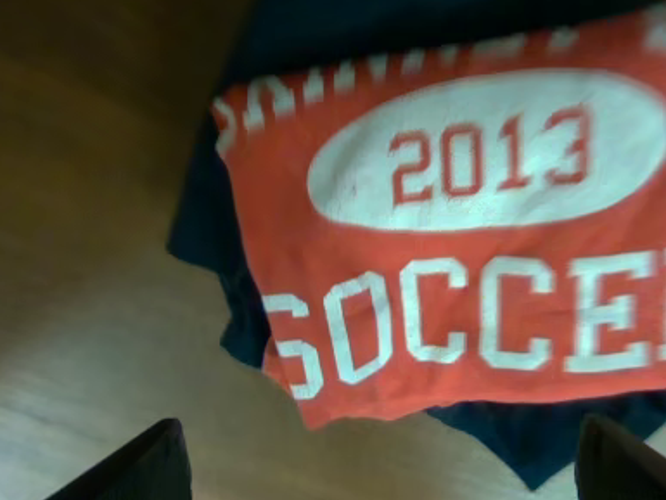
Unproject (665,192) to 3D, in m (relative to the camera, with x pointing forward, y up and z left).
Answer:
(0.225, 0.024, -0.141)

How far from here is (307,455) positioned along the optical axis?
351 mm

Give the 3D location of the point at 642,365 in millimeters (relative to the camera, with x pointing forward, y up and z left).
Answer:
(241, -53, -140)

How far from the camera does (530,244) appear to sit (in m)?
0.236

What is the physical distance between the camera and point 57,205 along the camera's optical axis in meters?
0.324

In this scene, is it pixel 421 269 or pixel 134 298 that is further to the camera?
pixel 134 298

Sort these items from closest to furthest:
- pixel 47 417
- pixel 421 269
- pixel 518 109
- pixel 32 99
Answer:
pixel 518 109, pixel 421 269, pixel 32 99, pixel 47 417

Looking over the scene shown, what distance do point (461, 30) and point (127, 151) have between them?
186 mm

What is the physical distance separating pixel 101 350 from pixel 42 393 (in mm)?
47

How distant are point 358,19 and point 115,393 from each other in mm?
256

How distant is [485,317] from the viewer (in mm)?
250

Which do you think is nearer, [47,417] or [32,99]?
[32,99]

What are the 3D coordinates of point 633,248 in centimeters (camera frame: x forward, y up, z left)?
(23.1, 0.1, -13.1)

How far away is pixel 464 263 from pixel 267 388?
0.157 m

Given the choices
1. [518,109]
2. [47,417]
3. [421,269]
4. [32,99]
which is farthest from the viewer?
[47,417]

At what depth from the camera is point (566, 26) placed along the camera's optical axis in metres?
0.230

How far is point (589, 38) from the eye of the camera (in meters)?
0.216

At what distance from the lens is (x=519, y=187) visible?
0.228 m

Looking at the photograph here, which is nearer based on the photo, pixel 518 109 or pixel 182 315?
pixel 518 109

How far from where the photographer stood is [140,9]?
0.296 meters

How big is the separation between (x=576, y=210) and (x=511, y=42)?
7.5 cm

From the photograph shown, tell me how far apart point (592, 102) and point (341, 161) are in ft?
0.343

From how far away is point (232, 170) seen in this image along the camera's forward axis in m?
0.252
